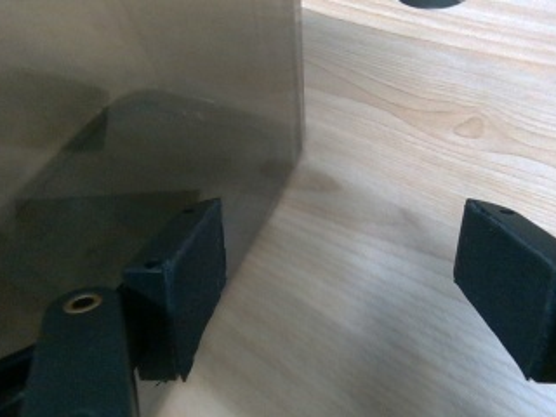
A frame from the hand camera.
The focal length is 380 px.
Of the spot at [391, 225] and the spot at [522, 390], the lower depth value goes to the spot at [522, 390].
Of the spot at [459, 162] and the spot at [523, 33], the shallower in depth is the spot at [459, 162].
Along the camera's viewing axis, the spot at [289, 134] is 18.4 centimeters out.
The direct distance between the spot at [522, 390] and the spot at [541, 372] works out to 5.3 centimeters.
